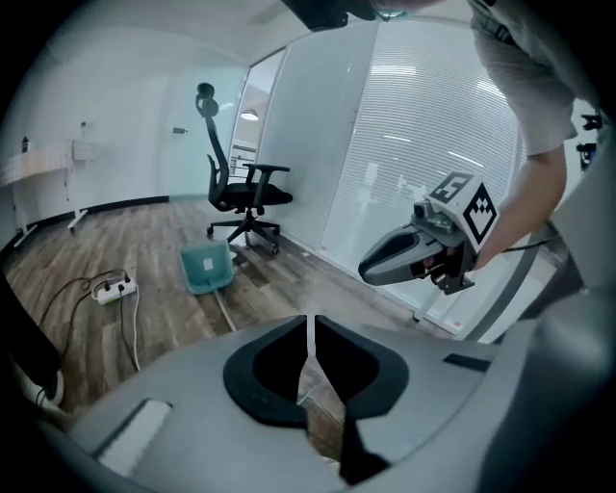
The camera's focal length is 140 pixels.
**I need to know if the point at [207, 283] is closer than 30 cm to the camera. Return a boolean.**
false

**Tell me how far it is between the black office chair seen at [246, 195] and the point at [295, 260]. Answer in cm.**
59.8 cm

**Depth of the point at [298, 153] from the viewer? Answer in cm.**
119.9 cm

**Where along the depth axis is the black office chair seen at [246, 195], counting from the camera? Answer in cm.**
89.9 cm

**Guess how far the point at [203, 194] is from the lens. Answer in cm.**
200.5 cm

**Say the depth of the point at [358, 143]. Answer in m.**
0.887 m

